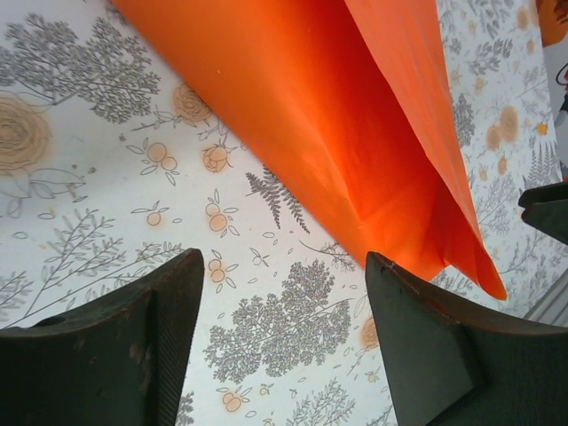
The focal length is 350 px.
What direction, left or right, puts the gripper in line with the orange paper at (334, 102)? Right
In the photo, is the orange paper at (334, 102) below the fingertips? No
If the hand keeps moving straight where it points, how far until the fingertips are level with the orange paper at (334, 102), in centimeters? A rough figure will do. ~12 cm
